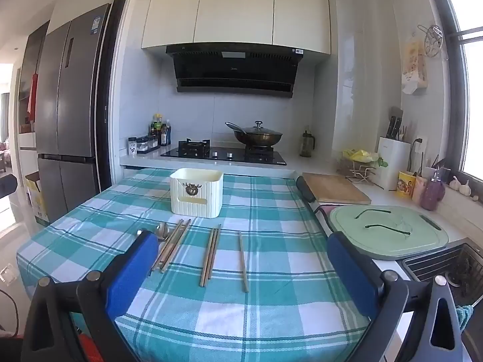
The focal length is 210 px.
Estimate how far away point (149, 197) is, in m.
0.74
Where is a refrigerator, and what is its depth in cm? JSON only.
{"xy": [71, 156], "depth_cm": 105.2}
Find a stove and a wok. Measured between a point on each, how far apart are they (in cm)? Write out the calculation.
Stove: pixel (188, 148), depth ≈ 130.4 cm
Wok: pixel (253, 136), depth ≈ 121.2 cm
Offset in the image plane ≈ 42.2 cm
Depth offset = 130.4 − 121.2 = 9.2 cm
Total distance = √(offset in the image plane² + depth offset²) = √(42.2² + 9.2²) = 43.2 cm
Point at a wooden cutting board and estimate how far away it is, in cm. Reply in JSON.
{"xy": [333, 189], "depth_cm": 73.3}
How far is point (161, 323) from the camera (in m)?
0.25
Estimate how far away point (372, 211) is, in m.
0.52
